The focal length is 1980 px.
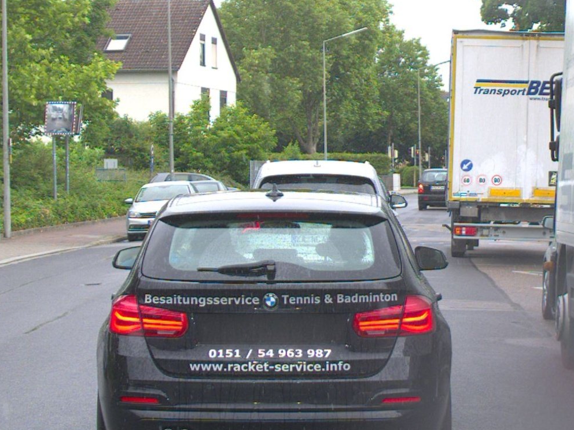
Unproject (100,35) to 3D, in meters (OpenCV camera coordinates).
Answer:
(-6.11, -5.84, 64.95)

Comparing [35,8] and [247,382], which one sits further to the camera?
[35,8]

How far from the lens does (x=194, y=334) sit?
30.0ft

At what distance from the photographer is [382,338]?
914 centimetres

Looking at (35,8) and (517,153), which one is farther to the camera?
(35,8)

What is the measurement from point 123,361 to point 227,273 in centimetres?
79

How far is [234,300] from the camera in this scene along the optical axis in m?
9.10

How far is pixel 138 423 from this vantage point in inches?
358

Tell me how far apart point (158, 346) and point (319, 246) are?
34.4 inches

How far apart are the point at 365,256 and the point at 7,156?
4255 centimetres

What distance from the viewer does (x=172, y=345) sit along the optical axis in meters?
9.13

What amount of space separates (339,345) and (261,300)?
428mm

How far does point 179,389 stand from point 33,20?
4965 centimetres

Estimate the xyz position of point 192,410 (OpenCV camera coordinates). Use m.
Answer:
(-0.43, 0.89, 9.12)

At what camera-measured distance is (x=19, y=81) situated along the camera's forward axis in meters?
58.2

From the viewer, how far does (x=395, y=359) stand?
910 centimetres

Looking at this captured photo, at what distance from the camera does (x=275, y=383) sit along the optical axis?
29.7 feet

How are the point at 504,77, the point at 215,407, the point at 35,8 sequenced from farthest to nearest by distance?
the point at 35,8
the point at 504,77
the point at 215,407

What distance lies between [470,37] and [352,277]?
22.8 metres

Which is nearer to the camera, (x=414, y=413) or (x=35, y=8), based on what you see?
(x=414, y=413)

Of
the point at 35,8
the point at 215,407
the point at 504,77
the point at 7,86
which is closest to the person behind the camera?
the point at 215,407

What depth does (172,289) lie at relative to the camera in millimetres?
9134

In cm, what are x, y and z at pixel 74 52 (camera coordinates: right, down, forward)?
(-684, -518, 6381)
